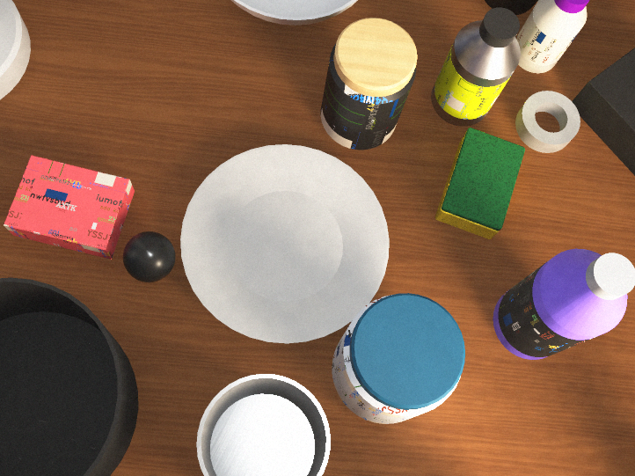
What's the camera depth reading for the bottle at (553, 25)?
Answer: 66.8 cm
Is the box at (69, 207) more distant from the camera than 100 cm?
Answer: nope
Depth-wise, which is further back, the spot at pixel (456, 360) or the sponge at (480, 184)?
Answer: the sponge at (480, 184)
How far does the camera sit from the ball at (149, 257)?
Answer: 60.5 cm
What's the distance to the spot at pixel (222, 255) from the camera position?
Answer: 64.8 cm
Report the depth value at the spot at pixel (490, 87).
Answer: 64.2 cm
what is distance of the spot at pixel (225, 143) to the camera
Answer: 68.7 cm
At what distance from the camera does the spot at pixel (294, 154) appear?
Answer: 67.1 cm
